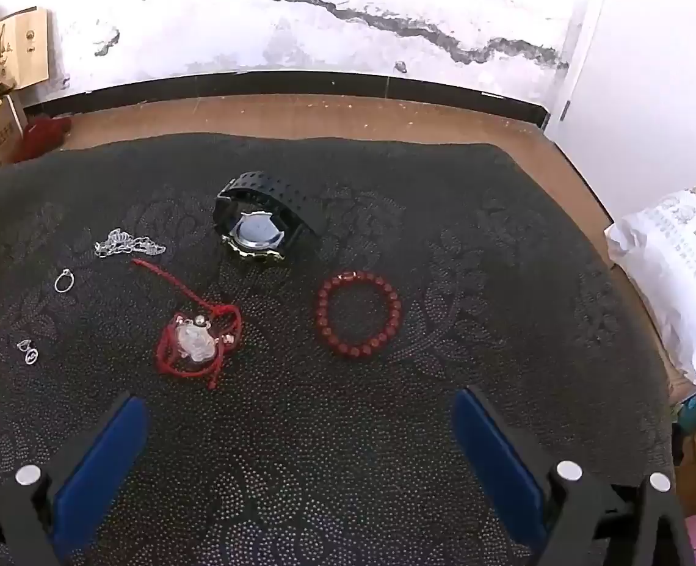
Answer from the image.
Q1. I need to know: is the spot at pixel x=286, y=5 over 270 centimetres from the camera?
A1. no

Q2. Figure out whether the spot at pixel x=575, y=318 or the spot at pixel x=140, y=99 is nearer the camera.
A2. the spot at pixel x=575, y=318

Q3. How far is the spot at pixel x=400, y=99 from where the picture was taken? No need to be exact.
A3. 147 centimetres

